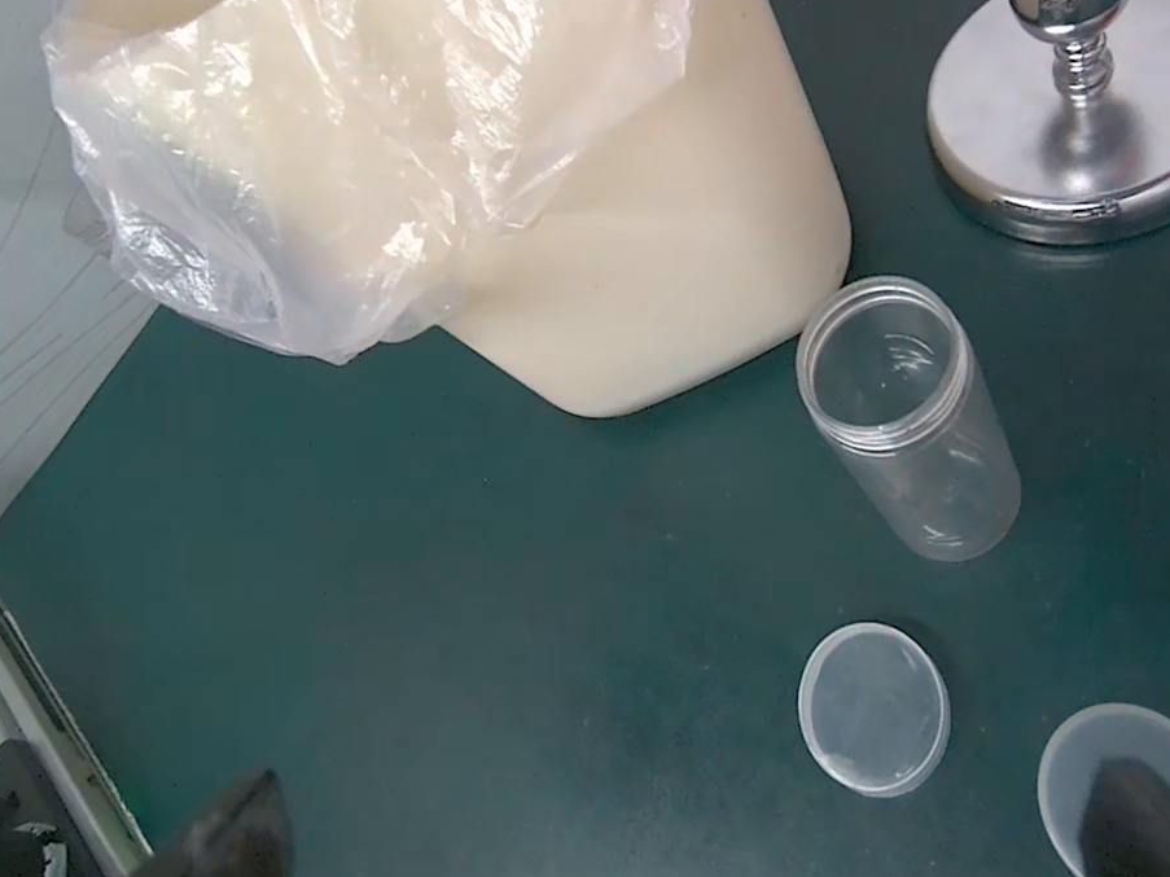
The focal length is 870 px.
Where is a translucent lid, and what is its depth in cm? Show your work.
Location: (876, 702)
Edges: (800, 709), (949, 709)
Apparent size = 949 - 800 = 149 px
Physical size ≈ 5.6 cm
Distance = focal length * physical size / apparent size = 870 * 5.6 / 149 = 32.7 cm
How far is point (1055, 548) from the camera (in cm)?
33.6
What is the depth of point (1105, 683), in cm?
30.8
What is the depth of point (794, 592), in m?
0.371
